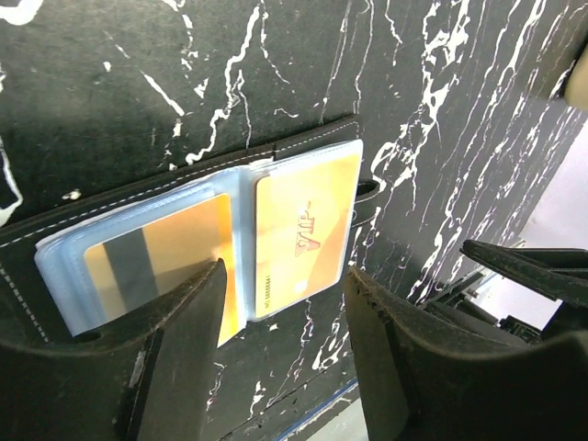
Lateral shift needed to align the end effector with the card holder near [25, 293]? left by 0.081 m
